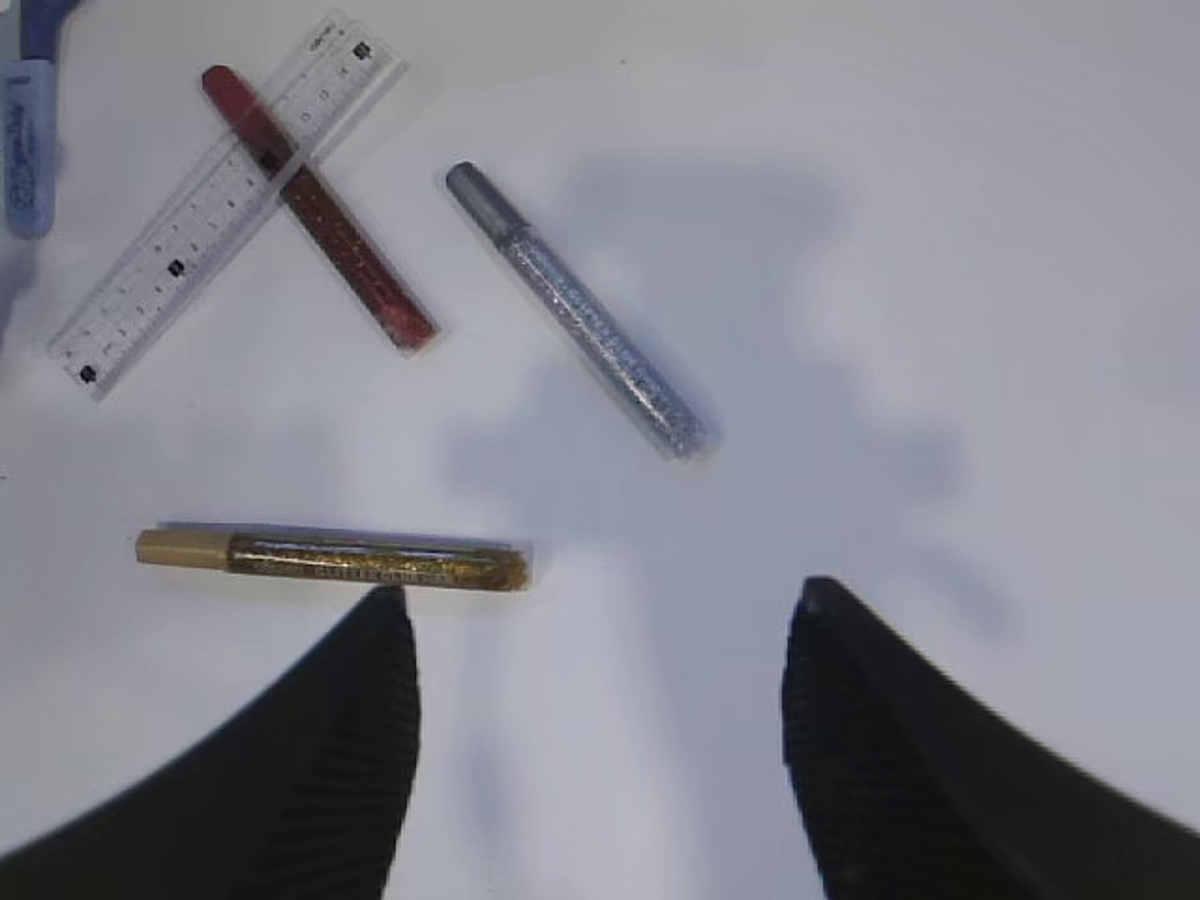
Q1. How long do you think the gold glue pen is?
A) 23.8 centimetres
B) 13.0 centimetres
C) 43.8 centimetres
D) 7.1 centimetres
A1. B

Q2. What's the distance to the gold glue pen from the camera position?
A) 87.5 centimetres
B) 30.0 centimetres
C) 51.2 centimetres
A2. B

